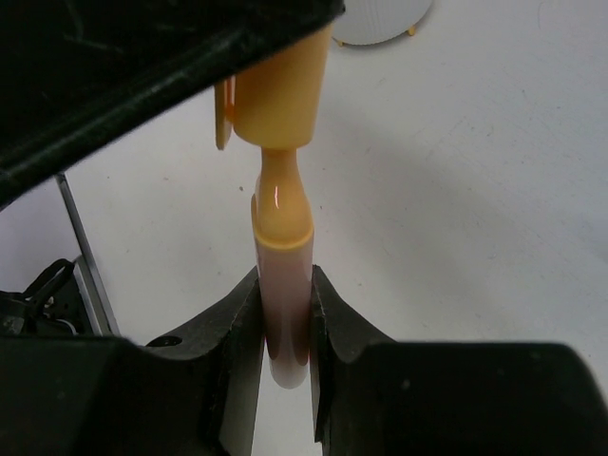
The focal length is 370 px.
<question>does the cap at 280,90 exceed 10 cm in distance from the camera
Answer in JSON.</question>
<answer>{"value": false}</answer>
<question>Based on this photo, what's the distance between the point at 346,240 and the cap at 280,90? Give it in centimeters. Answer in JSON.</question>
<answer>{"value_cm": 31}</answer>
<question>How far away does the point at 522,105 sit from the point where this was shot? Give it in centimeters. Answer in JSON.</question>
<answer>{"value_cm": 37}</answer>
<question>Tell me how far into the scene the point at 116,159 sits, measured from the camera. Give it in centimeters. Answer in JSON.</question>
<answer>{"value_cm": 54}</answer>
